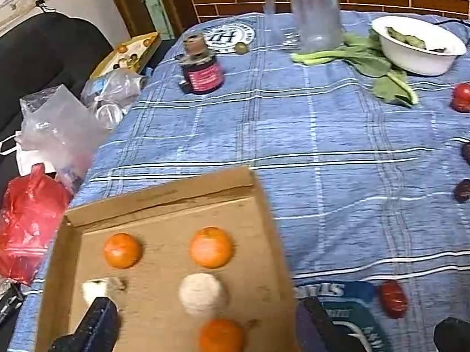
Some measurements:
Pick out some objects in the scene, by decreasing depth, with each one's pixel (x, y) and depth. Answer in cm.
- small glass jar: [203, 74]; 48.2 cm
- green leafy vegetable: [365, 55]; 43.7 cm
- white bowl: [427, 63]; 37.6 cm
- white cylindrical food piece: [202, 295]; 25.5 cm
- red date: [393, 300]; 22.9 cm

